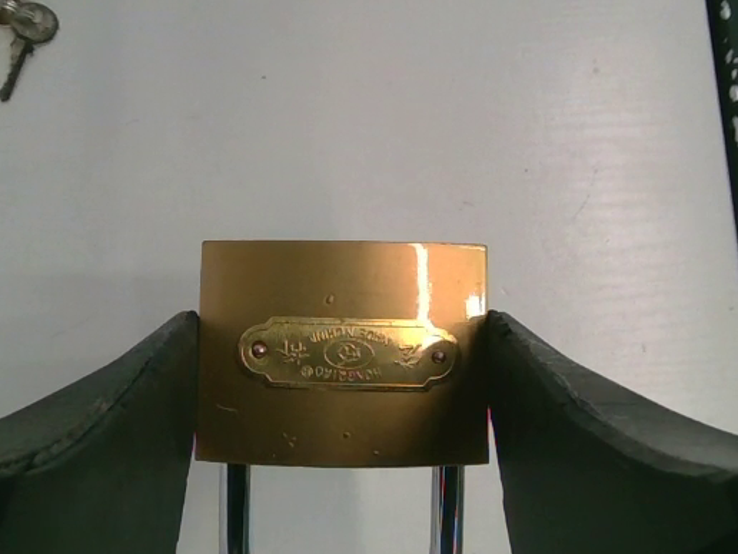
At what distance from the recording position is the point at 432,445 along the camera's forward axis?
0.450 ft

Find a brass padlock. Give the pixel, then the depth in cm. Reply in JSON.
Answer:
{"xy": [343, 370], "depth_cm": 13.5}

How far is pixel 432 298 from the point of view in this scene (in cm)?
13.9

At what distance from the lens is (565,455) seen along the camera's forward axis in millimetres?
92

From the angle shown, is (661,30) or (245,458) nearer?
(245,458)

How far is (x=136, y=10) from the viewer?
25.0cm

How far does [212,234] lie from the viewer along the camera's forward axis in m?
0.242

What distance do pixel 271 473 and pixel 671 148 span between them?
19.9cm

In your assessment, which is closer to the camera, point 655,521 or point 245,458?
point 655,521

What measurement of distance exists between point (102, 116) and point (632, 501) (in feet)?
0.798

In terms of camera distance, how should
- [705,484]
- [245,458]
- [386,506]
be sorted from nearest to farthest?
[705,484], [245,458], [386,506]

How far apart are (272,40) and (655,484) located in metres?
0.228

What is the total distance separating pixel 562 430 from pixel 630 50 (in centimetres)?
20.1

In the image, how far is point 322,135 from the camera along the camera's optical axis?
24.4cm

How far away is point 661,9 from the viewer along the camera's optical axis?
242mm

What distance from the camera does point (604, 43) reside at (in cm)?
24.2

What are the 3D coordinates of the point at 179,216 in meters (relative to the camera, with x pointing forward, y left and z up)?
(0.243, 0.076, 0.024)

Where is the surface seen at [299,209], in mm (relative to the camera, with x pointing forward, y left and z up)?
(242, 28, 27)
